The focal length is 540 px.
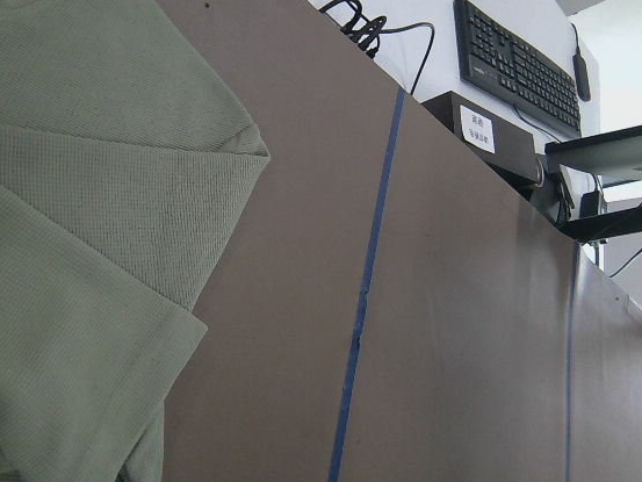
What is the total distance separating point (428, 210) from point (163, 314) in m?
0.32

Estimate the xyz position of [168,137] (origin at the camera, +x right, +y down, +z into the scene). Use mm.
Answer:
(-100, -68, 353)

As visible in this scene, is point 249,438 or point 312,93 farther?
point 312,93

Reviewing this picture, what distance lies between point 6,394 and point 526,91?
94.7 centimetres

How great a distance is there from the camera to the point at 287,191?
420 millimetres

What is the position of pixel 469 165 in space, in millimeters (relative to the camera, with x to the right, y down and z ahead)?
(171, -87, 623)

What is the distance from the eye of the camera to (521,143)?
2.675 feet

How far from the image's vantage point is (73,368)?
0.28 metres

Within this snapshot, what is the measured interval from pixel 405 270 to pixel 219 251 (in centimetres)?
21.1

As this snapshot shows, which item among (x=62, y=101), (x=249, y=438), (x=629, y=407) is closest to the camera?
(x=62, y=101)

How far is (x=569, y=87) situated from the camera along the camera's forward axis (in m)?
1.12

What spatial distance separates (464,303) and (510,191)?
194 millimetres

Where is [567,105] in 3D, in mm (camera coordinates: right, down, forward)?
(500, -276, 1098)

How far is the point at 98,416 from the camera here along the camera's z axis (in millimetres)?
279

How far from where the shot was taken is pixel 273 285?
395mm

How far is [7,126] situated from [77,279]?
0.292ft

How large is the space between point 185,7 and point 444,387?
0.40 m

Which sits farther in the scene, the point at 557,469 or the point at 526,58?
the point at 526,58

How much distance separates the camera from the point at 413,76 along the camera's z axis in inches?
29.48

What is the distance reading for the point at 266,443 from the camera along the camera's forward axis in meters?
0.37

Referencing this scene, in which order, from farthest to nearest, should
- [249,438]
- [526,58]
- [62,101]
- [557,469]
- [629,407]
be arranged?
[526,58], [629,407], [557,469], [249,438], [62,101]

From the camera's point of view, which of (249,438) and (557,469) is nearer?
(249,438)

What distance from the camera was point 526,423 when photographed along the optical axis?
0.62 m
